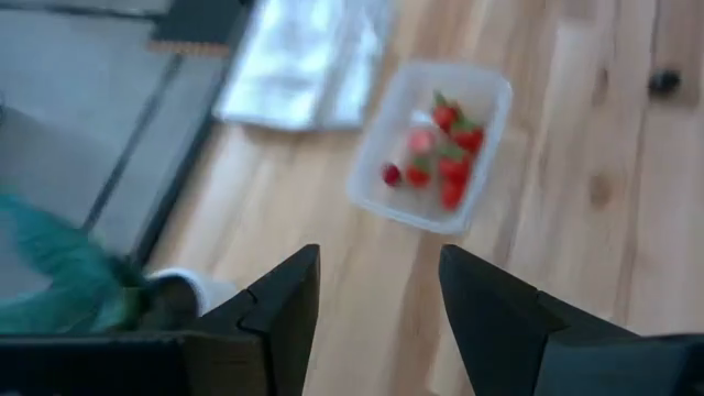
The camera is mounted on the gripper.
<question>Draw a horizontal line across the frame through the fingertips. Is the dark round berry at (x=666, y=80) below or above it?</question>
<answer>Above</answer>
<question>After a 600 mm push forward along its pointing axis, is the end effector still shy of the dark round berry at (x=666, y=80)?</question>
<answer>Nope</answer>
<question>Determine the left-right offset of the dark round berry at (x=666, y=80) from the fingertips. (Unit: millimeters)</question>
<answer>Right 304 mm</answer>
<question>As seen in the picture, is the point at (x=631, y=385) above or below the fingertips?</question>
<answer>Below</answer>
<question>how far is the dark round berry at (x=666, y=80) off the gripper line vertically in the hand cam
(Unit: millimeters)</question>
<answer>Up 48 mm</answer>
